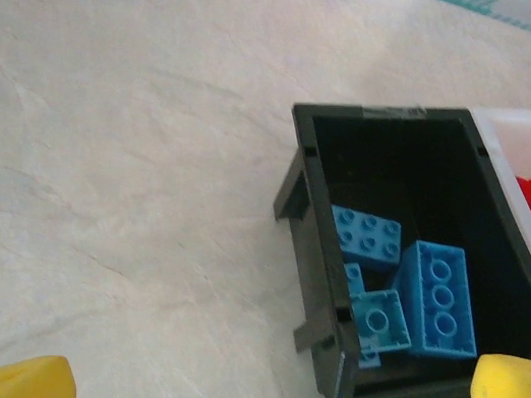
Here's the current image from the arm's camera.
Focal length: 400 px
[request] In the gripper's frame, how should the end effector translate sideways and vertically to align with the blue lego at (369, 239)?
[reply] Move 6.6 cm to the right and 5.3 cm down.
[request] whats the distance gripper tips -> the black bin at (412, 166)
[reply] Around 24.2 cm to the black bin at (412, 166).
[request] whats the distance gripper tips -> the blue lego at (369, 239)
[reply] Around 18.8 cm to the blue lego at (369, 239).
